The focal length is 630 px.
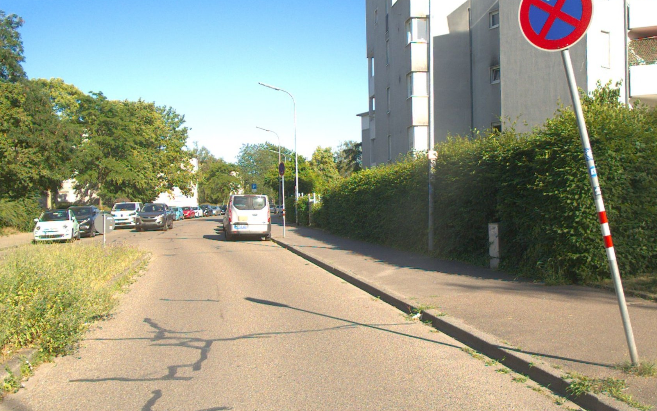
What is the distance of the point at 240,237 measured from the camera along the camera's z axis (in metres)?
30.5

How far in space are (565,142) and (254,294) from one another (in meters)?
5.79

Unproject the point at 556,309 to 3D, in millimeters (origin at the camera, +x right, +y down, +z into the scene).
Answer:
(2868, 1241, 7860)

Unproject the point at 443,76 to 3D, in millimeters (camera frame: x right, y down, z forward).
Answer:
(6082, -6475, 33109)

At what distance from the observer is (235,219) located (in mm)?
27282

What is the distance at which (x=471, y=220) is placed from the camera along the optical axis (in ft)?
46.3

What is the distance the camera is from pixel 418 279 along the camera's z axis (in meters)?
11.4

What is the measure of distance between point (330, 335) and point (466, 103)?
2771 centimetres

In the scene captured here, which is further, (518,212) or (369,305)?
(518,212)

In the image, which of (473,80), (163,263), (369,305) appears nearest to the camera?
(369,305)

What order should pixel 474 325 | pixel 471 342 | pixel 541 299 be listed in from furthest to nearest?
1. pixel 541 299
2. pixel 474 325
3. pixel 471 342

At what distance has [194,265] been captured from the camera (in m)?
16.3

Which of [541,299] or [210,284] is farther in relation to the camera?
[210,284]

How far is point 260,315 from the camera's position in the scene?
876 centimetres

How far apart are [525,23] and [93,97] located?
69980mm

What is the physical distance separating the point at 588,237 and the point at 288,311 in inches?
188

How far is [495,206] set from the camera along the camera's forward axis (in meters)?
13.1

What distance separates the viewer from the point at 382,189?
21.0m

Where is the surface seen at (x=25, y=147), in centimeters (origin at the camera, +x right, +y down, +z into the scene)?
(-1756, -323, 3709)

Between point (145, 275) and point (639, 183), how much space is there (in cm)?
1004

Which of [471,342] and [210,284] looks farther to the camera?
[210,284]

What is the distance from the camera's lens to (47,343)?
642 cm

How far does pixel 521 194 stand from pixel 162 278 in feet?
24.6
